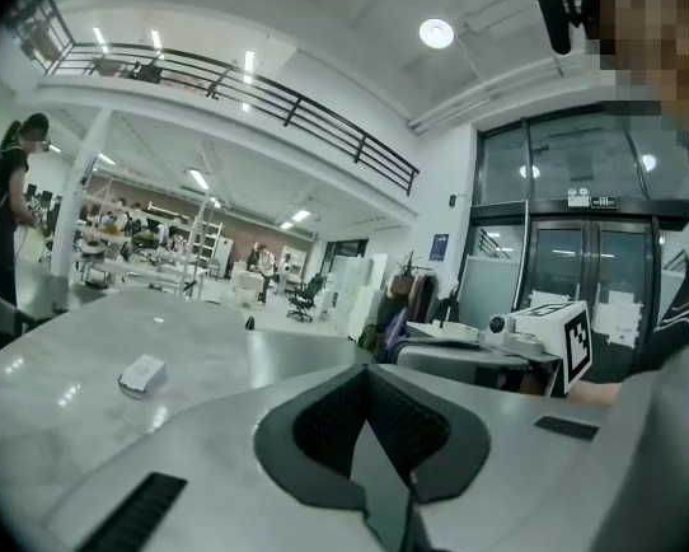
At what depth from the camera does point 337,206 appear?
4.339 m

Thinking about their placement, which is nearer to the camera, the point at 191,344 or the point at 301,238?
the point at 191,344

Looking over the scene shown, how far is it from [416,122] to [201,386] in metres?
4.952

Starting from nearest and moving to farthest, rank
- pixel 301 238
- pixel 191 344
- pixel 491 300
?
pixel 191 344 < pixel 491 300 < pixel 301 238

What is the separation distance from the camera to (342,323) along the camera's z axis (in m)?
3.935

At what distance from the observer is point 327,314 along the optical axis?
5327 mm

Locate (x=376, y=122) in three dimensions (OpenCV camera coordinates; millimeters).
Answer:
(575, -2981, 3100)

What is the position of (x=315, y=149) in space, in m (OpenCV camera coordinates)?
(-0.428, -1.770, 2.408)

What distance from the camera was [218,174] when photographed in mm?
3534

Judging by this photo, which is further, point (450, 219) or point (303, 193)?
point (303, 193)

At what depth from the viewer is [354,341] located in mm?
3383

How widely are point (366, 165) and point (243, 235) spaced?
185.10 inches

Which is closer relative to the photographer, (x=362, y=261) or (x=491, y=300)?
(x=491, y=300)

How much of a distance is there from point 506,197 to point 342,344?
11.470 ft

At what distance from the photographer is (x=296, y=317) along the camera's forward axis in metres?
4.641

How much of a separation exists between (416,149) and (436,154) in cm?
58.5

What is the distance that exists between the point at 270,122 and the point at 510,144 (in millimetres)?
3786

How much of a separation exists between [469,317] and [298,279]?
4.857 meters

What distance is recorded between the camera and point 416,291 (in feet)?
8.495

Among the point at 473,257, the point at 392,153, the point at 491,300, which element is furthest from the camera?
the point at 392,153

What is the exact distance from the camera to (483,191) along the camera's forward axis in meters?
2.590

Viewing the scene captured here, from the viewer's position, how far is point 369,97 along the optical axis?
9.720 ft

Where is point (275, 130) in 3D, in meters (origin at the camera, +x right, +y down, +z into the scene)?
(-0.949, -1.908, 2.126)
